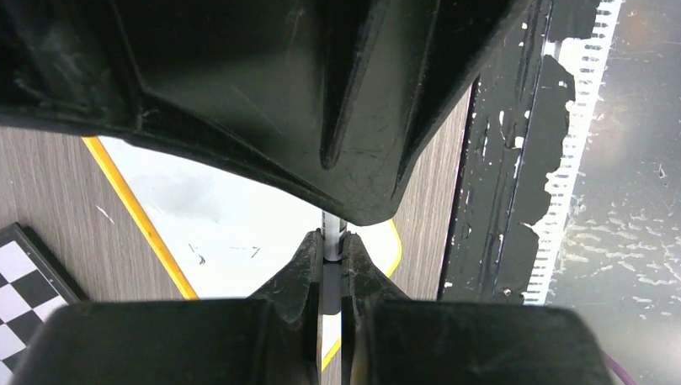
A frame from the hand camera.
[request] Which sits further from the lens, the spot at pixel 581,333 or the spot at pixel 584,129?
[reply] The spot at pixel 584,129.
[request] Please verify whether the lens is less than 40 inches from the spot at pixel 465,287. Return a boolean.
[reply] True
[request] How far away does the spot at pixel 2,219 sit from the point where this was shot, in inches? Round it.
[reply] 15 inches.
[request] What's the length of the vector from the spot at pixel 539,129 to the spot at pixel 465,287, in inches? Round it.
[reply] 8 inches.
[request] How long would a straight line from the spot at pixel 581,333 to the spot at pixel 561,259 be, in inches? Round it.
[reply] 18 inches.
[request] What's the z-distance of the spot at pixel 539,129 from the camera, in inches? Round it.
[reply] 15 inches.
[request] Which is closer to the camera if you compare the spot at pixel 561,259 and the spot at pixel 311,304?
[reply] The spot at pixel 311,304.
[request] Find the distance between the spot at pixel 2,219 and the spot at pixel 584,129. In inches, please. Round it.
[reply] 24 inches.
